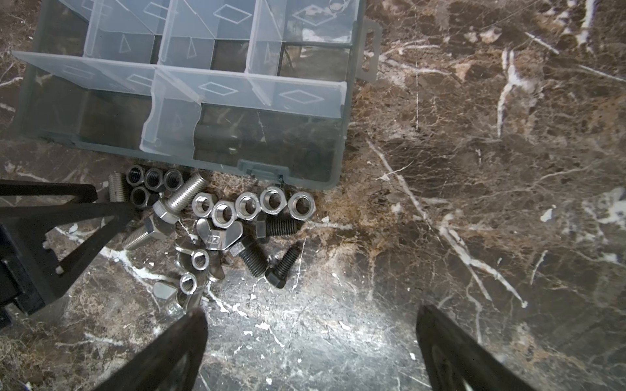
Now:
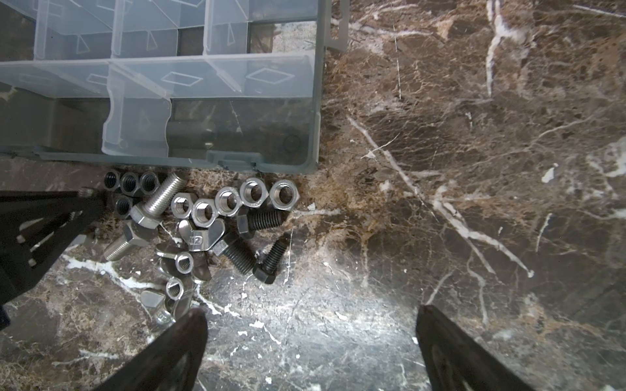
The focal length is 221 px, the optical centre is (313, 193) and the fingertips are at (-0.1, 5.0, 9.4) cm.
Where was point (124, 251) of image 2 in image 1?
[141, 242]
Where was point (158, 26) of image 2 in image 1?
[198, 35]
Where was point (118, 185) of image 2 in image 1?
[142, 180]
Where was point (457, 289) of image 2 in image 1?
[455, 311]
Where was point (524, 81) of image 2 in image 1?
[530, 127]
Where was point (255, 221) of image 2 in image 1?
[272, 227]
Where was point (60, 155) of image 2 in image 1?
[95, 146]
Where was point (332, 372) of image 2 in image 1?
[331, 379]
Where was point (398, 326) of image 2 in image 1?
[398, 341]
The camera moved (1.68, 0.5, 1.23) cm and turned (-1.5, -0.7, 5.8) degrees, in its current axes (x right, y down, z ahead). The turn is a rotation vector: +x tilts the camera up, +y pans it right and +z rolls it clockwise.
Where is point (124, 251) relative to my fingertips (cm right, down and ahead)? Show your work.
In image 1: (141, 242)
Lens distortion: small
With the camera's turn undone = (141, 242) rotated by (1.5, 0.7, -5.8) degrees = (152, 252)
Shift in x = 152 - 124 = 28 px
Pixels from centre = 152 - 313 = -161 px
Depth = (focal length × move right - pixels from centre × move ahead) / shift = (221 × 1.68 - (-161) × 1.23) / 28 = (371.28 - (-198.03)) / 28 = 569.31 / 28 = 20.3 cm
Right of the camera ≈ -17.4 cm
Down from the camera ≈ 5.0 cm
From the fingertips = (right, down, depth) - fingertips = (-17.4, 5.0, 20.3) - (-0.1, 5.0, 9.4) = (-17.3, 0.0, 10.9) cm
Between the fingers? no
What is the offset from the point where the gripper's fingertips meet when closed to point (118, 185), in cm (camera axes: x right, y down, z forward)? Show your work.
In image 1: (142, 180)
Lens distortion: small
With the camera's turn undone = (142, 180) rotated by (1.5, 0.7, -5.8) degrees = (145, 191)
Shift in x = 145 - 118 = 27 px
Pixels from centre = 145 - 313 = -168 px
Depth = (focal length × move right - pixels from centre × move ahead) / shift = (221 × 1.68 - (-168) × 1.23) / 27 = (371.28 - (-206.64)) / 27 = 577.92 / 27 = 21.4 cm
Right of the camera = (x - centre x) × depth / focal length = (118 - 313) × 21.4 / 221 = -18.9 cm
Down from the camera = (y - centre y) × depth / focal length = (185 - 193) × 21.4 / 221 = -0.8 cm
From the fingertips = (right, down, depth) - fingertips = (-18.9, -0.8, 21.4) - (-0.1, 5.0, 9.4) = (-18.8, -5.8, 12.0) cm
Between the fingers? no
